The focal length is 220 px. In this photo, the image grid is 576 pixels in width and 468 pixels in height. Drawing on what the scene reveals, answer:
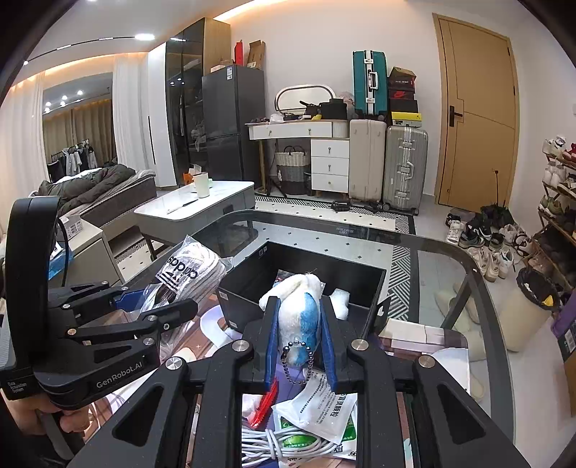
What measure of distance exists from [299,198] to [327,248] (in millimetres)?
930

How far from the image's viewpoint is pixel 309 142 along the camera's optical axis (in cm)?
196.6

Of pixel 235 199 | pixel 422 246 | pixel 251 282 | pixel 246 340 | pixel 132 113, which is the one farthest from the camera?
pixel 132 113

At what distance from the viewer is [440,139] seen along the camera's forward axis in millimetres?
1623

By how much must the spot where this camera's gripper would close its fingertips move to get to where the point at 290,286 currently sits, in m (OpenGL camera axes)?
(-0.006, 0.014, -0.002)

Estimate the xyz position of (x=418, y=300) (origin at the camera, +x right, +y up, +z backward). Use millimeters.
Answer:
(531, -225, -862)

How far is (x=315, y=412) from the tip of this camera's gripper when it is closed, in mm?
118

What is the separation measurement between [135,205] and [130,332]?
1884mm

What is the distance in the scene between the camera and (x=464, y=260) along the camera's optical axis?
41.2 centimetres

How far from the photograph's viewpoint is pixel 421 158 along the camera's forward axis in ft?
4.661

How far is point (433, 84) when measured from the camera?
1.350 metres

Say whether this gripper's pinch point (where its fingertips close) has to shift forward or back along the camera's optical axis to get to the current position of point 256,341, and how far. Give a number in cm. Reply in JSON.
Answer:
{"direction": "back", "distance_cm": 4.9}

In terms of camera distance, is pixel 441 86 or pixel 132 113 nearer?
pixel 441 86

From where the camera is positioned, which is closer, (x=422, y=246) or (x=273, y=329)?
(x=273, y=329)

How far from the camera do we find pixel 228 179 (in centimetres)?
225.5

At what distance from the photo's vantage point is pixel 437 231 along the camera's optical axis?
1426 mm

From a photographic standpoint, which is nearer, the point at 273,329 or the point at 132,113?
the point at 273,329

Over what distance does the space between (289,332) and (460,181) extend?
7.911ft

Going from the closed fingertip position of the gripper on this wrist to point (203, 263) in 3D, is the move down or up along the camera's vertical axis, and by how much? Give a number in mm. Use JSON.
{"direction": "up", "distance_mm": 25}

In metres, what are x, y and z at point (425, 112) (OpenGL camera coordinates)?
(1.215, 1.315, -1.556)

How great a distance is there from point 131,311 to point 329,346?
0.172 meters

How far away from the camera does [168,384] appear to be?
1.95 inches

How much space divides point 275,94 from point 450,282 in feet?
7.929

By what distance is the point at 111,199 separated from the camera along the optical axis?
1214 mm

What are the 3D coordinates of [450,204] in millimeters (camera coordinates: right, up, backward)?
(1577, 470, -1880)

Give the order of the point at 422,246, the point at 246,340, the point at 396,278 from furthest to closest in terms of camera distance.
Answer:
the point at 396,278, the point at 422,246, the point at 246,340

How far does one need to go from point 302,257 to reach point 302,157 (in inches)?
71.89
